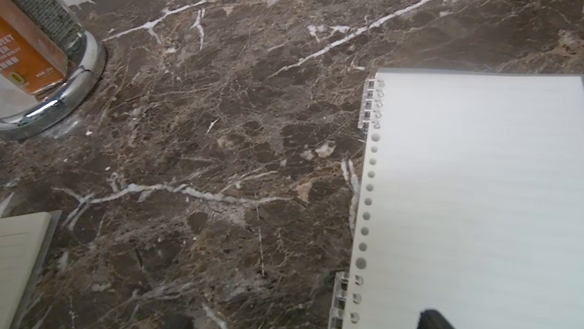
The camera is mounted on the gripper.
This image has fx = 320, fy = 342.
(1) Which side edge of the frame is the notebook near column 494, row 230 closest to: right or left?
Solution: right
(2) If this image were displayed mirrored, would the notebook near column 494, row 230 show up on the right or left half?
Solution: left
